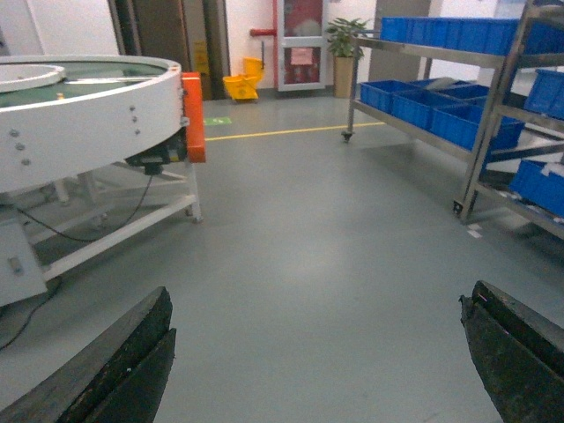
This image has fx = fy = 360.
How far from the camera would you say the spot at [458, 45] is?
2.00m.
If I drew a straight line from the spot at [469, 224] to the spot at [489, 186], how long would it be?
0.27m.
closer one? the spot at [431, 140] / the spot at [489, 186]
The spot at [489, 186].
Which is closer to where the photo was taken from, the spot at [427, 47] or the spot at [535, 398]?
The spot at [535, 398].
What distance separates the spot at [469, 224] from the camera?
2.08m.
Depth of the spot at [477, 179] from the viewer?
1.95m.
